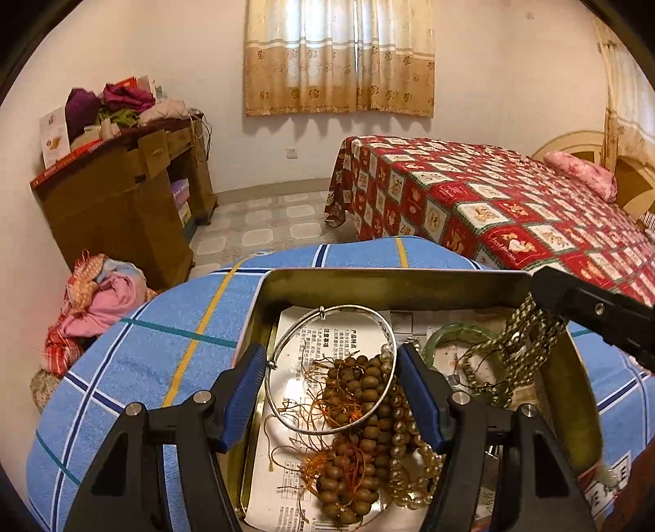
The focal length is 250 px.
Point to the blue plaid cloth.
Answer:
(164, 348)

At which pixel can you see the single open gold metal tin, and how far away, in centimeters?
(389, 287), 16.4 centimeters

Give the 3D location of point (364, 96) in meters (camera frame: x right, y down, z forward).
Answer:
(0.254, -1.373, 1.480)

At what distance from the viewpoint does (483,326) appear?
0.165m

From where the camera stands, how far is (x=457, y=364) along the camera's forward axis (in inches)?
5.81

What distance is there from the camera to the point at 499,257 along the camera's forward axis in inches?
12.30

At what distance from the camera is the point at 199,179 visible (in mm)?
1405

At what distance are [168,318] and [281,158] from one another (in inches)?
74.45

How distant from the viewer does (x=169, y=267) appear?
94.3 cm

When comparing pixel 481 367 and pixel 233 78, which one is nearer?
pixel 481 367

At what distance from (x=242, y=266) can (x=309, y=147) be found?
184.8cm

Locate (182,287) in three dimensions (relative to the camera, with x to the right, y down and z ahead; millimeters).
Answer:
(-139, 5, 208)

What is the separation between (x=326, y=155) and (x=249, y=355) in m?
2.019

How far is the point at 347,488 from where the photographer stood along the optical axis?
0.084 metres

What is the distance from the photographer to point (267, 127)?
157.9cm

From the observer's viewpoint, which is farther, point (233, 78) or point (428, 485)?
point (233, 78)

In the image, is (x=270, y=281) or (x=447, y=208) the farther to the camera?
(x=447, y=208)

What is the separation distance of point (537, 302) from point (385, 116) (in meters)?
2.107

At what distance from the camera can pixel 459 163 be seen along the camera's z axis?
0.651m
